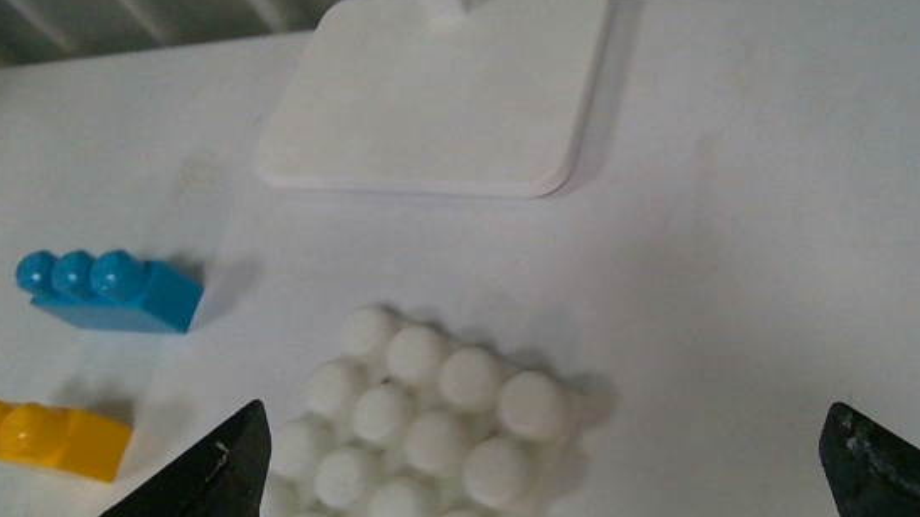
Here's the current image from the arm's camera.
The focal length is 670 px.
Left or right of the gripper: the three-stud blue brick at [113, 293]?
Left
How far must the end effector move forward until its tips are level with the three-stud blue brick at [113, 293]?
10.1in
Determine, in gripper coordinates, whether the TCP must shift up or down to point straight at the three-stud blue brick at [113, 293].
Down
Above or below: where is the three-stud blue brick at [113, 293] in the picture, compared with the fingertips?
Above
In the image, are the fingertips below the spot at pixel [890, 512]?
No
